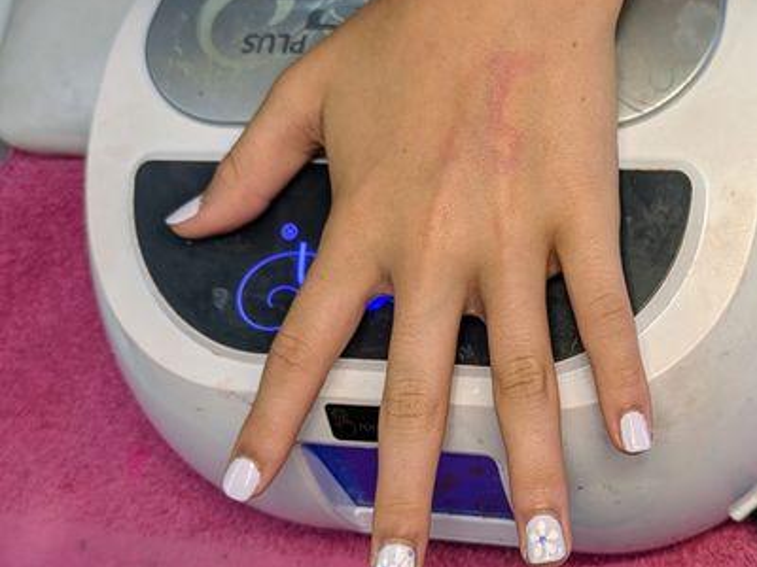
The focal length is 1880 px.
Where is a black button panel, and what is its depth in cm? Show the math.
Pixel: (290, 240)
Opposite edges: (146, 259), (672, 259)
Apparent size = 672 − 146 = 526 px
Actual size ≈ 14.8 cm
Depth = focal length × actual size / apparent size = 1880 × 14.8 / 526 = 52.9 cm
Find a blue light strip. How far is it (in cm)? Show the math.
Pixel: (449, 484)
Opposite edges: (301, 445), (506, 496)
Apparent size = √((506 − 301)² + (496 − 445)²) = 211 px
Actual size ≈ 5.9 cm
Depth = focal length × actual size / apparent size = 1880 × 5.9 / 211 = 52.6 cm
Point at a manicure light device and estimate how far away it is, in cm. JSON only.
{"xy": [678, 237], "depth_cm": 49.9}
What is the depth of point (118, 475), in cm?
59.2
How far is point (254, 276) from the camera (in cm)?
53.0
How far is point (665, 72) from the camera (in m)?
0.52
